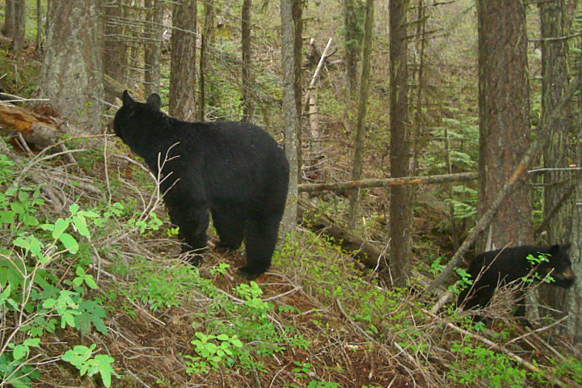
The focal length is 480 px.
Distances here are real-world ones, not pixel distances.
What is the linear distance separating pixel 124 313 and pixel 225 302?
921mm

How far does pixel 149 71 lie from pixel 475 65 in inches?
638

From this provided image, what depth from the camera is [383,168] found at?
63.3 feet

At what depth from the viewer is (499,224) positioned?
706cm

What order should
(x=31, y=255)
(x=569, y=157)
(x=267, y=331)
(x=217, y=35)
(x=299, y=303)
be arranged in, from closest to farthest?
(x=31, y=255) < (x=267, y=331) < (x=299, y=303) < (x=569, y=157) < (x=217, y=35)

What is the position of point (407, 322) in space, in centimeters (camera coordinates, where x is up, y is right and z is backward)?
(-145, 132, -547)

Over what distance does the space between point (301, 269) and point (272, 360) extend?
1631mm

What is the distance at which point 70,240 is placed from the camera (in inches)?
92.9

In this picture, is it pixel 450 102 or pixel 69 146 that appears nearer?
pixel 69 146

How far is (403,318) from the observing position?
5.50m

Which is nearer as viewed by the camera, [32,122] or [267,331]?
[267,331]

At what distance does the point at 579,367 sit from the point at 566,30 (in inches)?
271

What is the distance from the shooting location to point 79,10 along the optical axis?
20.2ft

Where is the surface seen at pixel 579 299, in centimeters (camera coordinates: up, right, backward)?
(-140, 385, -646)

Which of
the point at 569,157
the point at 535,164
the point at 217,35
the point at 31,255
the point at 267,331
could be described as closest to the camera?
the point at 31,255

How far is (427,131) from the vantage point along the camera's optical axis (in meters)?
12.6

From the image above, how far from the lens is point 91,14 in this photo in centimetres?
627

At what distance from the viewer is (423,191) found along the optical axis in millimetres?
15688

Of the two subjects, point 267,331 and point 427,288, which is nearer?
point 267,331

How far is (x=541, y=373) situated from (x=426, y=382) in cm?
158

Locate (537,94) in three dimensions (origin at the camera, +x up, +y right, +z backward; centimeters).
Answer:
(311, 772, -1521)

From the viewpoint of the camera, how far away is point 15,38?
39.1 ft

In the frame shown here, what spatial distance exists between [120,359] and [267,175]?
266cm
